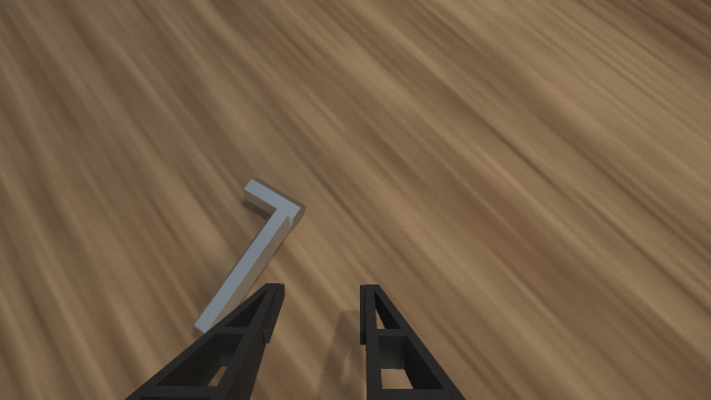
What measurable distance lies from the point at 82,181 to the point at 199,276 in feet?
0.195

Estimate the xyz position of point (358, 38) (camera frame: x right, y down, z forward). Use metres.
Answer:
(0.001, -0.067, 0.157)

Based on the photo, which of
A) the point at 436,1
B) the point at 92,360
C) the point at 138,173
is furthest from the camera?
the point at 436,1

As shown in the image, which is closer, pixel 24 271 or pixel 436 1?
pixel 24 271

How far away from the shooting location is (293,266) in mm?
125

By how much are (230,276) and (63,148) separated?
0.088m

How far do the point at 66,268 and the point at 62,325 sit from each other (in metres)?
0.019

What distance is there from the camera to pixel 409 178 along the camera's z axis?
5.30 inches

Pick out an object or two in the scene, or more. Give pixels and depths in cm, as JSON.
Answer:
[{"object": "hex key", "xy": [256, 252], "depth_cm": 11.9}]

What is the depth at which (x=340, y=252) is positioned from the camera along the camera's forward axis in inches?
4.97

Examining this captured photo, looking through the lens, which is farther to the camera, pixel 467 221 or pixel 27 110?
pixel 27 110

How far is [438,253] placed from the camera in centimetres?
12.5

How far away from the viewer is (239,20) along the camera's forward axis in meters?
0.162

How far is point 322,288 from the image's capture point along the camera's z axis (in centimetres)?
12.2

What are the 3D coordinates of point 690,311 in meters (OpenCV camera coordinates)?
(0.104, 0.035, 0.117)

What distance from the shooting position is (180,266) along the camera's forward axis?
12.6 cm

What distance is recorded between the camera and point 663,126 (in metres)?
0.139

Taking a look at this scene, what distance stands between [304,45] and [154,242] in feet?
0.316
